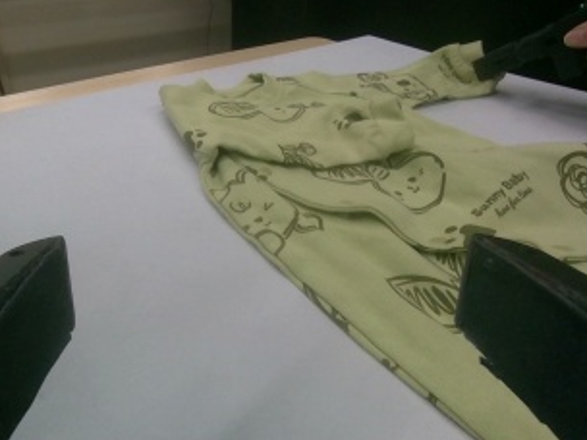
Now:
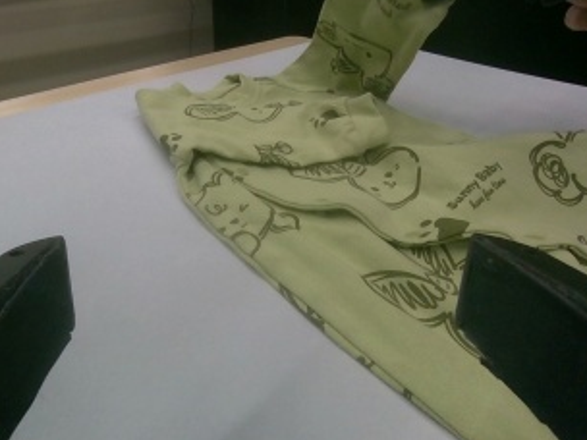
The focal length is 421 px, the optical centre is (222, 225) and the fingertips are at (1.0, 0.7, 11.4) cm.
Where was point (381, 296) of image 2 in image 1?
[405, 300]
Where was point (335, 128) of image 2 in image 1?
[358, 131]
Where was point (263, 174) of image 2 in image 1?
[287, 174]
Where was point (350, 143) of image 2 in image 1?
[374, 147]
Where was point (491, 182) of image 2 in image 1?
[517, 191]
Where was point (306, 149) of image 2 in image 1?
[329, 151]
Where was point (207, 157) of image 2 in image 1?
[231, 155]
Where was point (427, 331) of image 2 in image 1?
[452, 337]
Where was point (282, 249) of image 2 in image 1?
[307, 250]
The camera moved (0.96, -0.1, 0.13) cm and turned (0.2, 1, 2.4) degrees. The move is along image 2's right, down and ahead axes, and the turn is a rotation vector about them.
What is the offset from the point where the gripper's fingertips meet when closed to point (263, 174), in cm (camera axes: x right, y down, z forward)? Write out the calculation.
Same point in image 1: (287, 174)
Lens distortion: small
Corrected for the turn = (287, 174) rotated by (-0.2, -1, -2.4) degrees = (277, 173)
Parallax in x = 277 - 263 = 14 px
Pixels from centre = 277 - 222 = 55 px
Depth = (focal length * move right - pixels from centre * move ahead) / parallax = (421 * 0.96 - 55 * 0.13) / 14 = (404.16 - 7.15) / 14 = 397.01 / 14 = 28.4 cm
Right of the camera = (x - centre x) * depth / focal length = (263 - 222) * 28.4 / 421 = 2.8 cm
Down from the camera = (y - centre y) * depth / focal length = (174 - 225) * 28.4 / 421 = -3.4 cm
Offset = (right, down, depth) - fingertips = (2.8, -3.4, 28.4) - (1.0, 0.7, 11.4) = (1.8, -4.1, 17.0) cm
If I closed now, would that point be between the fingertips? no
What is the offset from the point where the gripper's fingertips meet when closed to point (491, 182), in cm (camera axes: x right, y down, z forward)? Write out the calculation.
Same point in image 1: (517, 191)
Lens distortion: small, but there's too little parallax to triangulate reliably
Estimated depth ≈ 26.0 cm
Right of the camera ≈ 16.8 cm
Down from the camera ≈ -2.7 cm
Offset = (right, down, depth) - fingertips = (16.8, -2.7, 26.0) - (1.0, 0.7, 11.4) = (15.8, -3.4, 14.6) cm
If I closed now, would that point be between the fingertips? no
